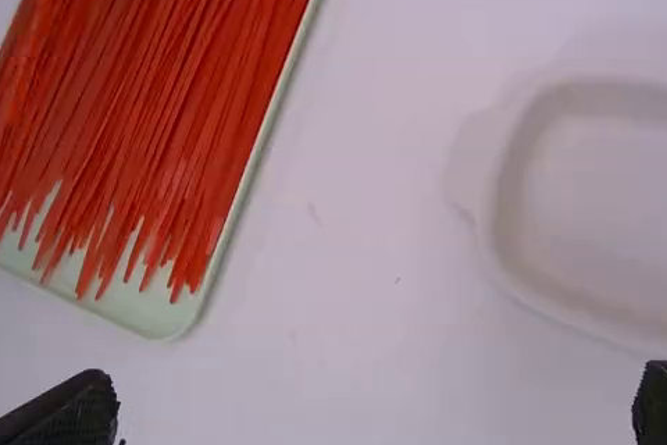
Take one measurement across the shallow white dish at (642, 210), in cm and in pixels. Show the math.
True span ≈ 14.6 cm
Edge pixels: (620, 342), (664, 78)
Span in pixels = √((664 − 620)² + (342 − 78)²) = 268 px
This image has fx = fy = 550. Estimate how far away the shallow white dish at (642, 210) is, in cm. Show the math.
Depth = focal length × true span ÷ span in pixels = 550 × 14.6 ÷ 268 = 30.0 cm
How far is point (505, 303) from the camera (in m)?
0.333
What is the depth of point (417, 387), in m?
0.336
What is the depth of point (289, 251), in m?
0.373
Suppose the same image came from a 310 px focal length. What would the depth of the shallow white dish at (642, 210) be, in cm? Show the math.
Depth = focal length × true span ÷ span in pixels = 310 × 14.6 ÷ 268 = 16.9 cm
